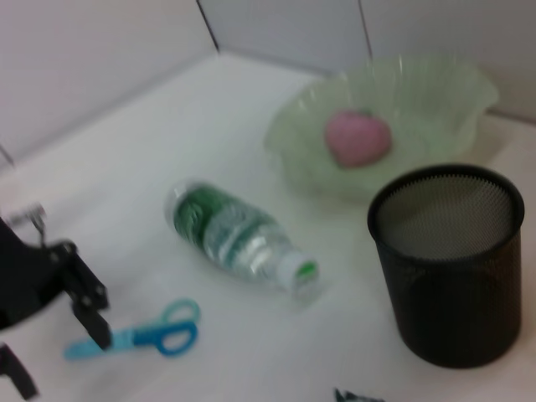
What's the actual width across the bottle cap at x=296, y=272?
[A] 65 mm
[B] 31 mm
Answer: [B]
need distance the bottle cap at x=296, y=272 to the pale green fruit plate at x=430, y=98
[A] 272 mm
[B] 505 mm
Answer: [A]
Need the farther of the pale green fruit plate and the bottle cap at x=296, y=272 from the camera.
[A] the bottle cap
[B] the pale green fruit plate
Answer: [B]
